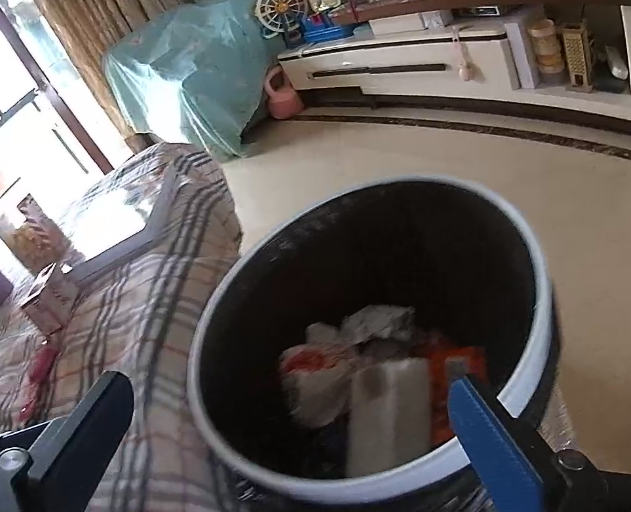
**Pick the farther one: the white TV stand at <443, 61> or the spot at pixel <91, 50>.**
The spot at pixel <91, 50>

**Does the tiled floor at <411, 160> appear deeper in the image than the white foam block at <388, 415>? (Y/N)**
Y

**camera to the spot at pixel <416, 140> distance pls**
Roughly 51 inches

**Estimate the distance that separates the tiled floor at <411, 160> and the white TV stand at <443, 61>.**
Roughly 14 inches

**What's the depth of the spot at pixel <212, 388> in this frame?**
Roughly 9 inches

